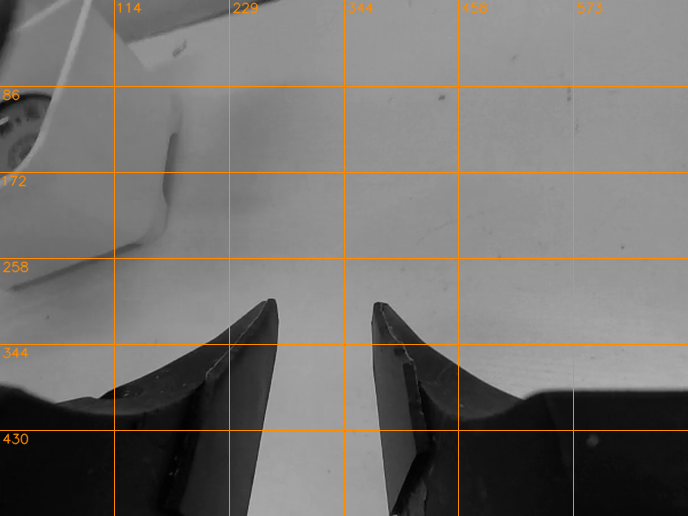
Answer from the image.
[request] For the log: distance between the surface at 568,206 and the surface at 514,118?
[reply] About 10.0 cm apart.
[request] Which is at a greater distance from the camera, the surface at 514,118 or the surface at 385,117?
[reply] Probably the surface at 385,117.
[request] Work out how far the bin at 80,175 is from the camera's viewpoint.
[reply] Estimated at 41.5 cm.
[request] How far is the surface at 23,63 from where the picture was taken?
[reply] It's about 56.5 cm away.
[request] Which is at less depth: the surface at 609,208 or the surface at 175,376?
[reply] The surface at 175,376 is closer to the camera.
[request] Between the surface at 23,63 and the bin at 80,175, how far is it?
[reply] Around 28.0 cm, point to point.
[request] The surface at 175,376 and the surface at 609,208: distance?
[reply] 33.3 cm or so.
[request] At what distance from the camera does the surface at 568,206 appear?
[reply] It's about 33.7 cm away.
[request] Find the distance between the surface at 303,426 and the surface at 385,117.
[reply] ~30.1 cm
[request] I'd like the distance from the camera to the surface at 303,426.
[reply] The camera is 35.1 cm from the surface at 303,426.
